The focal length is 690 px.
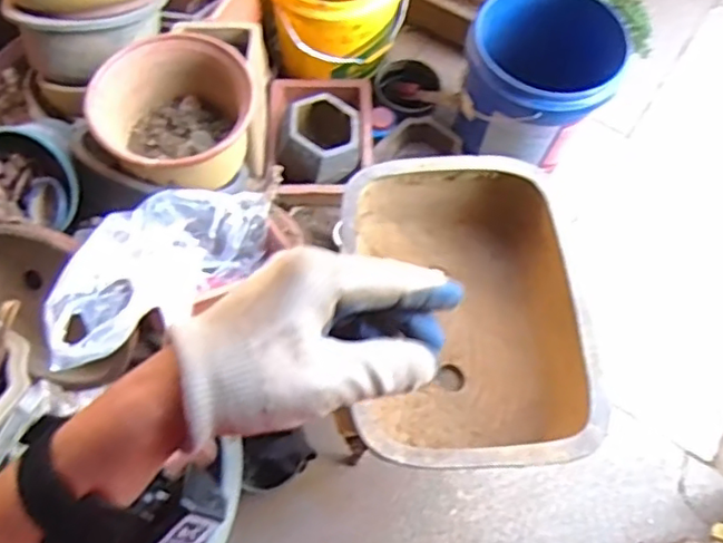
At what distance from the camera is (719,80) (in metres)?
1.775

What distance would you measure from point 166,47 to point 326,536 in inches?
36.92

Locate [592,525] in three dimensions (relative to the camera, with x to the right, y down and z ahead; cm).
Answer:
(41.8, 46.5, 135.9)

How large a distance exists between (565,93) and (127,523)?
1175 millimetres

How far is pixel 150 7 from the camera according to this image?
1.176 metres

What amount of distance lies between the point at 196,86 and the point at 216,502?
0.936 metres

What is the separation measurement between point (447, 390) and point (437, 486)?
1.048ft

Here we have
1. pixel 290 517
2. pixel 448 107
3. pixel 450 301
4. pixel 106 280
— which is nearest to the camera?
pixel 450 301

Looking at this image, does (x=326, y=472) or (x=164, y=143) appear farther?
(x=326, y=472)

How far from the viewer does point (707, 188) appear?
65.50 inches

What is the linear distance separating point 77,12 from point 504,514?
117.4cm

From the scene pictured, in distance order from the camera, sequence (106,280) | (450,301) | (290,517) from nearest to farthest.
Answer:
(450,301) < (106,280) < (290,517)

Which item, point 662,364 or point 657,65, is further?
point 657,65

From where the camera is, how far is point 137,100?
1120 millimetres

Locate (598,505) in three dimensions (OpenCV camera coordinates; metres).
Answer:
(0.437, 0.434, 1.377)

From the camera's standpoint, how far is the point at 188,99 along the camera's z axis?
1187mm

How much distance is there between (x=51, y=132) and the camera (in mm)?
1097

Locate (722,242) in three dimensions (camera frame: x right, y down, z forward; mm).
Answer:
(779, -68, 1594)

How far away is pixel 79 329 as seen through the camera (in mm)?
895

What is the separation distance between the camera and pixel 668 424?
1424 mm

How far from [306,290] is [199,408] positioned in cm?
7.0

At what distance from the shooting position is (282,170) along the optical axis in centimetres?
132.3

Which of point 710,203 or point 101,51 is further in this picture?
point 710,203
